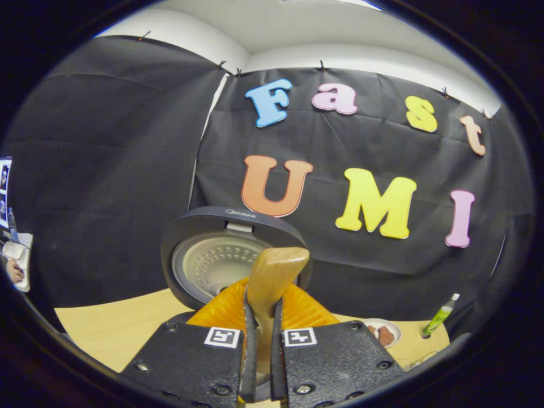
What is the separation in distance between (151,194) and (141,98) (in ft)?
2.272

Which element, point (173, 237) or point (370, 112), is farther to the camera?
point (370, 112)

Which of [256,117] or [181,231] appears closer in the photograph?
[181,231]

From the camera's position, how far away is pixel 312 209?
78.0 cm

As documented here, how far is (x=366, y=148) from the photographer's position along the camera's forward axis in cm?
73.2

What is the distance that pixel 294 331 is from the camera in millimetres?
61

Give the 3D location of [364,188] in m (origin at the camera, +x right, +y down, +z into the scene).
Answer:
(0.411, -0.077, 0.730)

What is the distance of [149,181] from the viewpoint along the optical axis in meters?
0.779

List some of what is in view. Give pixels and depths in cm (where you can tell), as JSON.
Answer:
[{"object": "raised lid", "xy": [220, 260]}, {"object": "wooden spoon", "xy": [273, 272], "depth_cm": 9.5}, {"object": "green bottle", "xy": [440, 314]}]

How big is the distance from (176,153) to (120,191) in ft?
1.335

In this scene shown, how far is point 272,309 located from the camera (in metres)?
0.093

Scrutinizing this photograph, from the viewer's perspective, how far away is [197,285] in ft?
0.872

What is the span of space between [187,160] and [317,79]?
0.927 m

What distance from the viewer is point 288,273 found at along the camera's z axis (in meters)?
0.097

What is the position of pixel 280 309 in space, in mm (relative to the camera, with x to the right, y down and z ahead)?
(6, 67, 86)

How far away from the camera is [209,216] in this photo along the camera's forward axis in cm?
20.0

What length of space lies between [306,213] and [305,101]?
677 millimetres
